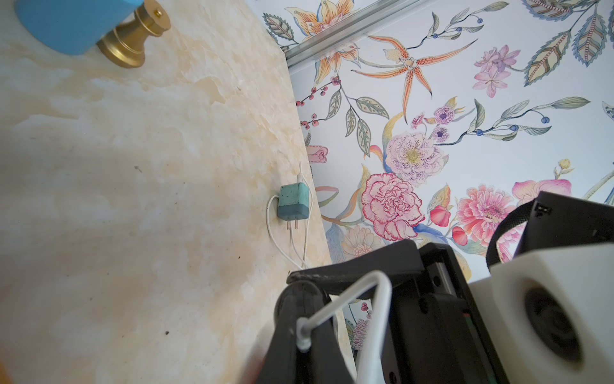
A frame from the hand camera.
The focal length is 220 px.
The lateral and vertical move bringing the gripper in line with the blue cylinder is 12.4 cm to the left and 10.8 cm up.
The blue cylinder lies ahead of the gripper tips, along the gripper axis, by 7.4 cm.
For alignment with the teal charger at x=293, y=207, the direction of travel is left.
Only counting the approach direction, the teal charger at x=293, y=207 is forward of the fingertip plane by 19.6 cm.
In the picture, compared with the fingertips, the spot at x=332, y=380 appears lower.
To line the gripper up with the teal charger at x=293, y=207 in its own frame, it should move 1.5 cm to the left and 7.2 cm down.
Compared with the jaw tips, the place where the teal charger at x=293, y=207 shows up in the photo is higher.
